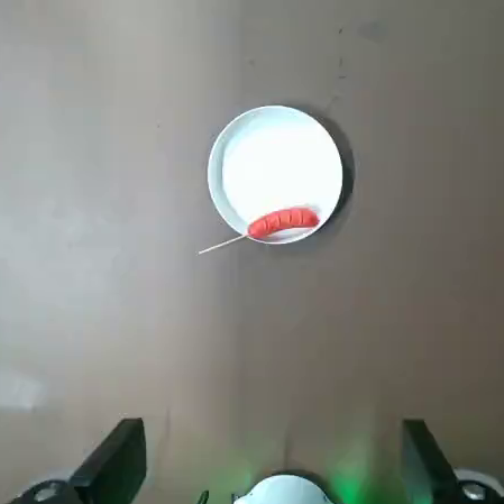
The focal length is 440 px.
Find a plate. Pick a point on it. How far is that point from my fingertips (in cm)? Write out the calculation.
Where the fingertips would meet: pixel (276, 423), depth ~ 15.6 cm
Plate: pixel (274, 159), depth ~ 60.2 cm
Ahead = object depth - fingertip depth = 60.2 - 15.6 = 44.6 cm
Right of the fingertips ~ -2.7 cm
Down from the fingertips ~ -20.9 cm
Straight-line distance = sqrt(ahead**2 + right**2 + down**2) = sqrt(44.6**2 + (-2.7)**2 + (-20.9)**2) = 49.3 cm
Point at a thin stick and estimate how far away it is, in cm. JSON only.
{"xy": [237, 238], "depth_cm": 63.5}
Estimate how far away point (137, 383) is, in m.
0.707
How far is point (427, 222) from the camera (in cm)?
60.8
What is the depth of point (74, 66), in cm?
59.6
